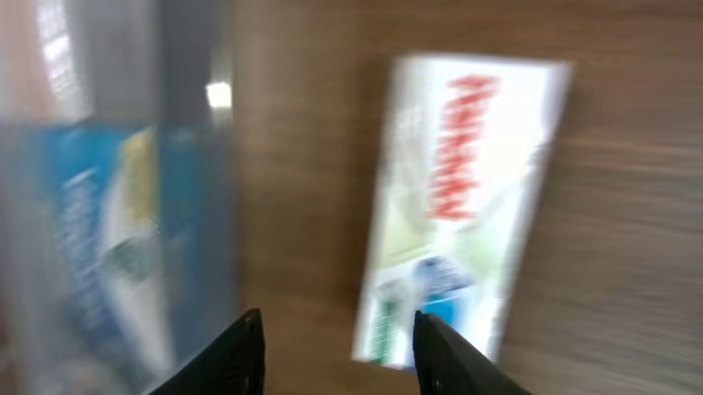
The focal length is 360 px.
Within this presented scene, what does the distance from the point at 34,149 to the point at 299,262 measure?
6.43 inches

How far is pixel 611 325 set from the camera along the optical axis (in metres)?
0.14

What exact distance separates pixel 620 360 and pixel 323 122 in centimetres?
15.9

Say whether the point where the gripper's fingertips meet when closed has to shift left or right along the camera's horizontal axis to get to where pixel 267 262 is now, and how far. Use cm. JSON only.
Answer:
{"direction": "left", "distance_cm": 3.9}

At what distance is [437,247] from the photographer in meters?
0.13

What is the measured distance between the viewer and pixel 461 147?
11.8 cm

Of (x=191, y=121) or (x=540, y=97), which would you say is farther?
(x=191, y=121)

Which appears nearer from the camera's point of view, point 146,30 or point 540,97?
point 540,97

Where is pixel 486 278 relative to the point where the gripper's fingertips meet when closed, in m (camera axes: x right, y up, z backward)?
(0.049, 0.006, -0.031)

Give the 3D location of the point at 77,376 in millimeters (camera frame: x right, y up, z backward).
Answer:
(-172, -115, -224)

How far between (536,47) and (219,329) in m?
0.20

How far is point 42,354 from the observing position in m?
0.23

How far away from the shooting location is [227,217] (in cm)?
17.5

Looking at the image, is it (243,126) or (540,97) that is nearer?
(540,97)

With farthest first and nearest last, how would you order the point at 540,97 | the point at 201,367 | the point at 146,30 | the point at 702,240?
the point at 146,30 → the point at 702,240 → the point at 540,97 → the point at 201,367

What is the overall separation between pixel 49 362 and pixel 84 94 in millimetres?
175

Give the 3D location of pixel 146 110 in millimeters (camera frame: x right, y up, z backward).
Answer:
(-99, 42, -174)

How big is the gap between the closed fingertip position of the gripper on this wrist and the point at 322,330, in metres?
0.09

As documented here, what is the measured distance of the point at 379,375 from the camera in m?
0.17

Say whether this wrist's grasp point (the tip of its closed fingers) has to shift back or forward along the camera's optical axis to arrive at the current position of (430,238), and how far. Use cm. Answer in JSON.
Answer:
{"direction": "forward", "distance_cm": 3.2}

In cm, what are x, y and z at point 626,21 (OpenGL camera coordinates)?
(9.7, 6.1, -12.4)

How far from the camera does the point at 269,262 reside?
0.17 metres

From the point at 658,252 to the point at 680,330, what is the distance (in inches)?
1.30

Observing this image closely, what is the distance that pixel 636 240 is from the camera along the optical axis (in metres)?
0.14

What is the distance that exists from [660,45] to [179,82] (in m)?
0.19

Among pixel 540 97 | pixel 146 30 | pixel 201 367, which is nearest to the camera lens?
pixel 201 367

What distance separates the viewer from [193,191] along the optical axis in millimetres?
170
